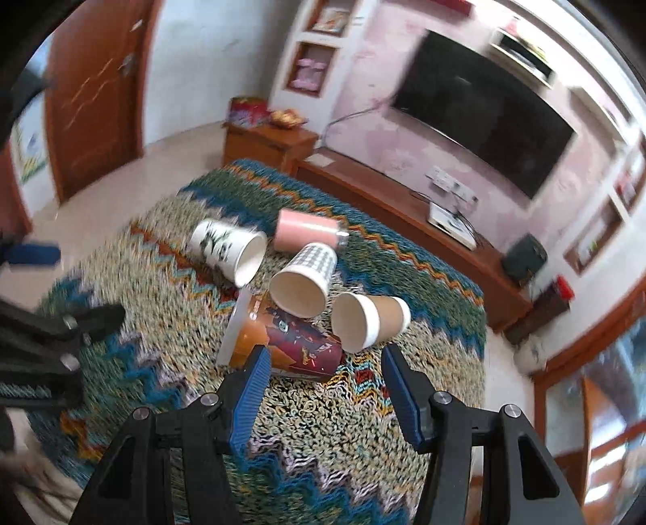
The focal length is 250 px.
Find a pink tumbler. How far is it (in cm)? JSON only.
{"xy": [297, 228], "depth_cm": 32.0}
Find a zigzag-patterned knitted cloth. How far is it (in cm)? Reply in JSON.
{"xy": [328, 454], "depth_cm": 20.9}
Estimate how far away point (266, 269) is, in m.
0.332
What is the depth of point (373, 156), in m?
1.483
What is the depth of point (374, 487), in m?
0.193
